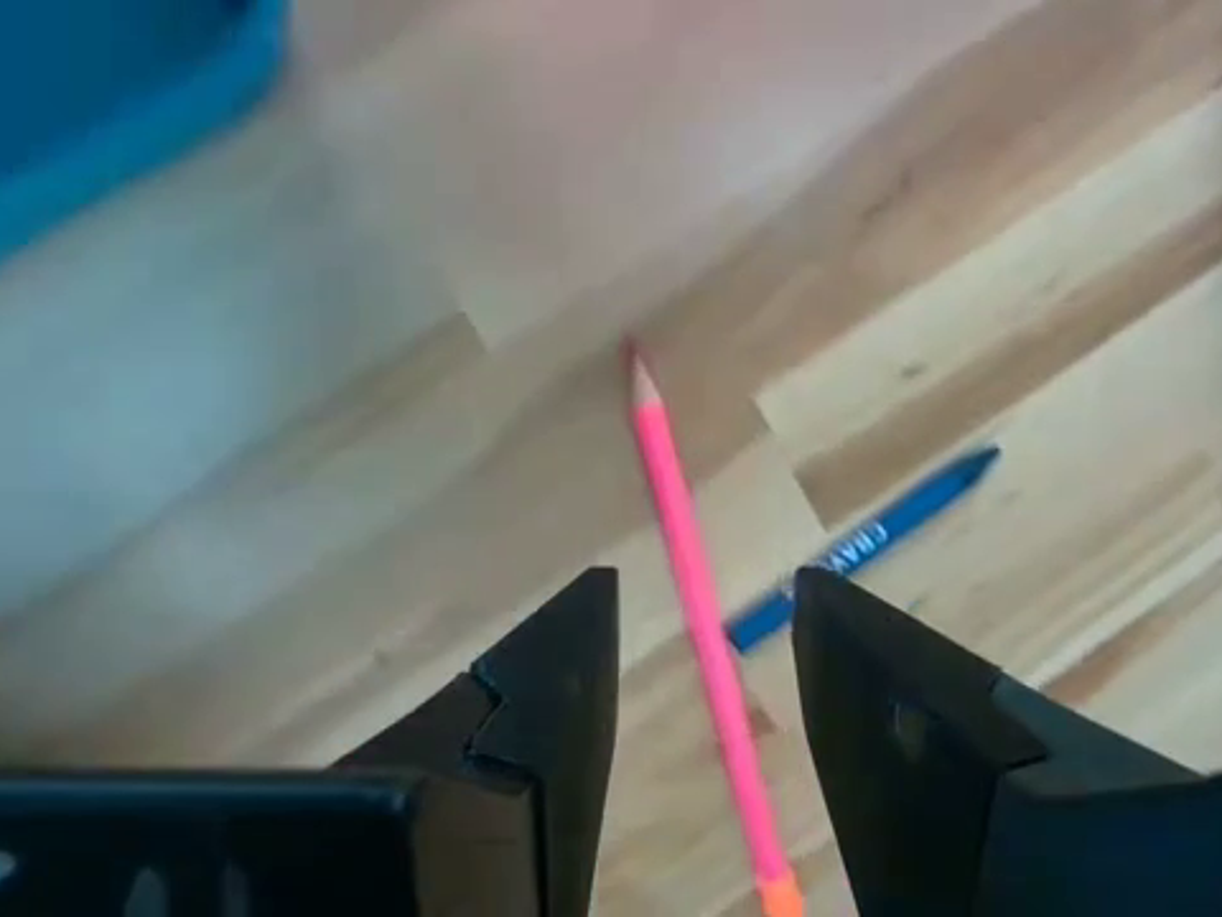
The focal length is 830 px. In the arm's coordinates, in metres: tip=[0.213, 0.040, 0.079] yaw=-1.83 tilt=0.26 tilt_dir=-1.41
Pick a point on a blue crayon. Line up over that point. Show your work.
Blue crayon: pixel (882, 531)
Where the gripper would land: (595, 454)
Error right in the image ≈ 0.078 m
Error up in the image ≈ -0.026 m
Image right, in the arm's axes = (cos(yaw), sin(yaw)) = (cos(-1.83), sin(-1.83)) = (-0.256, -0.967)
Image up, in the arm's axes = (-sin(yaw), cos(yaw)) = (0.967, -0.256)
Move = error right × image right + error up × image up = 0.078 × (-0.256, -0.967) + (-0.026) × (0.967, -0.256) = (-0.045, -0.069) m
Target = tip + move = (0.213, 0.040) + (-0.045, -0.069) = (0.168, -0.029) m
Length of the move = √((-0.045)² + (-0.069)²) = 0.082 m
Lined up already (within 0.02 m)? 0.082 ≥ 0.02, so no
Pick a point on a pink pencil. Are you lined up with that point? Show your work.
Pink pencil: pixel (686, 574)
Where the gripper would land: (595, 454)
Error right in the image ≈ 0.023 m
Error up in the image ≈ -0.032 m
Image right, in the arm's axes = (cos(yaw), sin(yaw)) = (cos(-1.83), sin(-1.83)) = (-0.256, -0.967)
Image up, in the arm's axes = (-sin(yaw), cos(yaw)) = (0.967, -0.256)
Move = error right × image right + error up × image up = 0.023 × (-0.256, -0.967) + (-0.032) × (0.967, -0.256) = (-0.037, -0.014) m
Target = tip + move = (0.213, 0.040) + (-0.037, -0.014) = (0.176, 0.026) m
Length of the move = √((-0.037)² + (-0.014)²) = 0.040 m
Lined up (within 0.02 m)? 0.040 ≥ 0.02, so no
